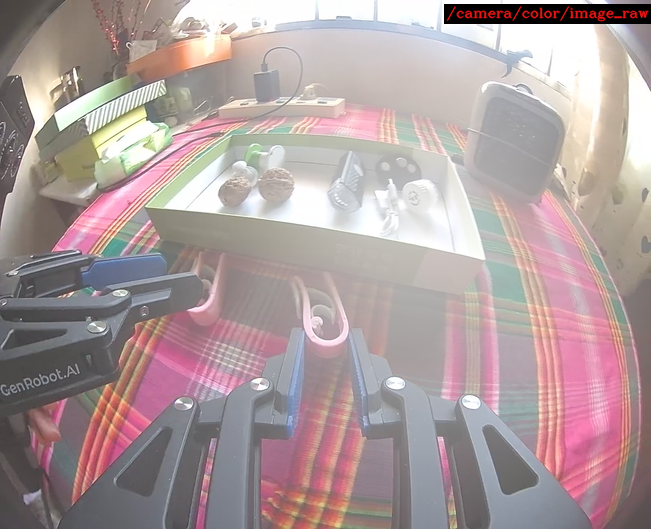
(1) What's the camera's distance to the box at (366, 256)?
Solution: 14.2 cm
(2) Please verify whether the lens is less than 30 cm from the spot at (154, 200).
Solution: Yes
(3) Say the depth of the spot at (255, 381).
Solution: 7.8 cm
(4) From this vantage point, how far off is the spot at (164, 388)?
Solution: 10.9 cm
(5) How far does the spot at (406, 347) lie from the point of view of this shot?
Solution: 12.9 cm
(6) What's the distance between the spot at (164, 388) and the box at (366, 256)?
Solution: 14.0 cm
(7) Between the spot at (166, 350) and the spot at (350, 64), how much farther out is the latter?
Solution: 29.3 cm
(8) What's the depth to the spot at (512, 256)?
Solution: 17.2 cm
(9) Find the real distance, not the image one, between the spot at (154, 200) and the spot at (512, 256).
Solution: 30.3 cm
